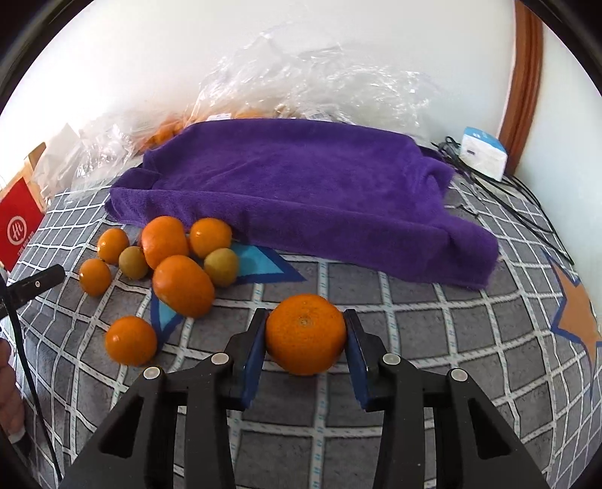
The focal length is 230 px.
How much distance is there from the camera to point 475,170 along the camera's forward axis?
302 mm

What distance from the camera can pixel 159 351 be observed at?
0.115m

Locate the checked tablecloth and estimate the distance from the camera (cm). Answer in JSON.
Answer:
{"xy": [432, 339], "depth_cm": 12.3}

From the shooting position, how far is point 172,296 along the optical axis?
11.3 centimetres

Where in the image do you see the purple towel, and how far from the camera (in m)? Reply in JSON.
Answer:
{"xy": [301, 196], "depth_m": 0.210}

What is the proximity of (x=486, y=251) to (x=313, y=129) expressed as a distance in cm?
26.0

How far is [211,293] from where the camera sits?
12.6cm

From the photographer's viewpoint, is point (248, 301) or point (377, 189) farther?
point (377, 189)

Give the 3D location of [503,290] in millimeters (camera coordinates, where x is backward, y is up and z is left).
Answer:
(-136, -28, -161)

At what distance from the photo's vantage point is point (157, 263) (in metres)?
0.136

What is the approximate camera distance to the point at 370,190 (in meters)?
0.219

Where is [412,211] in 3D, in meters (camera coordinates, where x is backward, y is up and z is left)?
(-0.195, 0.041, -0.099)

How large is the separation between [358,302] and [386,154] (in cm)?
21.8

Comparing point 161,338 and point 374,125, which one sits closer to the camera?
point 161,338

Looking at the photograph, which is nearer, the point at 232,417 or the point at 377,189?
the point at 232,417

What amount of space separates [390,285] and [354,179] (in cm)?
12.9

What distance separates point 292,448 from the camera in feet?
0.276

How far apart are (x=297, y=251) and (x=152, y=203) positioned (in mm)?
135

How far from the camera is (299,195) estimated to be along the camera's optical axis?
21.0 cm
